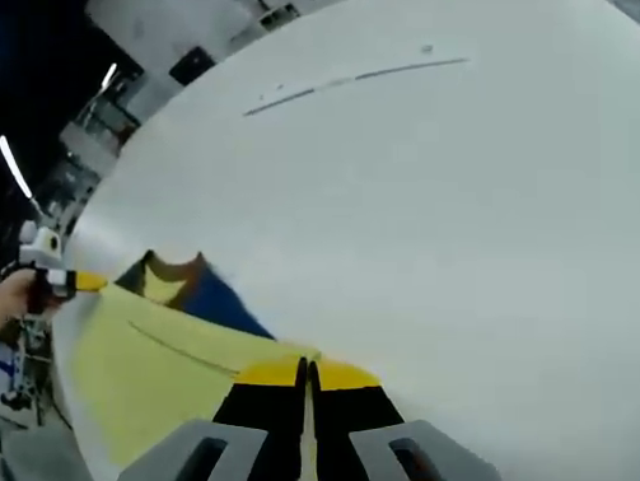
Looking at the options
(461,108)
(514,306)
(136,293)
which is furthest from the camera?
(136,293)

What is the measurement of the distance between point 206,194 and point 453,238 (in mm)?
249

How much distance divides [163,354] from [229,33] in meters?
3.092

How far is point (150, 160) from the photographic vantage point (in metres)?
0.561

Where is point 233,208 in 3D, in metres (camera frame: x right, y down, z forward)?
(-0.077, -0.029, 0.231)

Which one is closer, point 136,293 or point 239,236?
point 239,236

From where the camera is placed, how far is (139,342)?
19.9 centimetres

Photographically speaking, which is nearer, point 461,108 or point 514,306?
point 514,306

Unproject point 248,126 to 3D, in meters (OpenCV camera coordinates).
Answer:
(-0.090, -0.146, 0.315)

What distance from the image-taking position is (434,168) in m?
0.147

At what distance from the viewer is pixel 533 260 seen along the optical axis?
95mm

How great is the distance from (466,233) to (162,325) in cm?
22.0

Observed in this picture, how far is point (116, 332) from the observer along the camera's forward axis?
23.1 cm

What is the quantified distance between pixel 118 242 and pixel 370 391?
0.493m

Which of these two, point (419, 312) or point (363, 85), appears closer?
point (419, 312)

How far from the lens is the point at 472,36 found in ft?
0.644

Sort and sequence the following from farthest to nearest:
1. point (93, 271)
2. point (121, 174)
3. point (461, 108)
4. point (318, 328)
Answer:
point (121, 174) → point (93, 271) → point (461, 108) → point (318, 328)

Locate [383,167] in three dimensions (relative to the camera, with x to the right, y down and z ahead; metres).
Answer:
(0.041, -0.047, 0.167)

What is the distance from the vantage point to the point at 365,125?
198 millimetres

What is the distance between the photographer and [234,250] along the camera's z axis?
0.658 ft

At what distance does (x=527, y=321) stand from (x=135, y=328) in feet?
0.987

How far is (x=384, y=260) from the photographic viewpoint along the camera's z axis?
0.136 m

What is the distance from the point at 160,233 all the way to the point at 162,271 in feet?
0.263
